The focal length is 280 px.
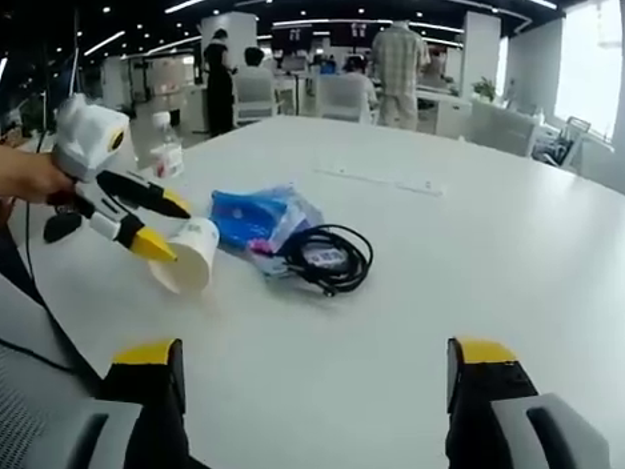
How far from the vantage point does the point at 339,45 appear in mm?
2772

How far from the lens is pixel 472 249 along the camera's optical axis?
0.383m

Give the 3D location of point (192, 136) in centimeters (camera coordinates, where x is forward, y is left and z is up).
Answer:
(395.7, 189.5, 152.5)

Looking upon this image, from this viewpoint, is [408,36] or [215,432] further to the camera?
[408,36]

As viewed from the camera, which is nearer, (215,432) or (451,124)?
(215,432)

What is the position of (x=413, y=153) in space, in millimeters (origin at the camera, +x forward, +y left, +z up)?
(780, -303, 239)

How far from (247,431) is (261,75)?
10.206 feet

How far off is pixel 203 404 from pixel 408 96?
279.3cm

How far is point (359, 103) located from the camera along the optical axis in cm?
236.6

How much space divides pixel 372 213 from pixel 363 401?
0.327 metres

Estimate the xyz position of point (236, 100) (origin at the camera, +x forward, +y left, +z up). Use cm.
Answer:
(276.8, 84.1, 146.6)

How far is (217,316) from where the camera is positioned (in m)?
0.284

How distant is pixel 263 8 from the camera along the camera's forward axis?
456.7cm

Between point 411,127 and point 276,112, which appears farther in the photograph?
point 276,112

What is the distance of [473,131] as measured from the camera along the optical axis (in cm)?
150.1

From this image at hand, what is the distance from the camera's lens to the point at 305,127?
1042 millimetres

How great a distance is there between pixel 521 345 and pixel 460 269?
14.2 centimetres

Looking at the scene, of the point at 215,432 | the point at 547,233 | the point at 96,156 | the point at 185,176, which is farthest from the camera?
the point at 185,176

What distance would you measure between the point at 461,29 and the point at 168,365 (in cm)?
659.5

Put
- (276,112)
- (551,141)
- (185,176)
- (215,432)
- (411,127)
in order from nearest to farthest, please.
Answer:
(215,432)
(185,176)
(551,141)
(411,127)
(276,112)

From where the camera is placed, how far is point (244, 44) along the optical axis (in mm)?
4852

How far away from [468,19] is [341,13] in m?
2.673

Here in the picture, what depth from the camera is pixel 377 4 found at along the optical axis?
4.185m
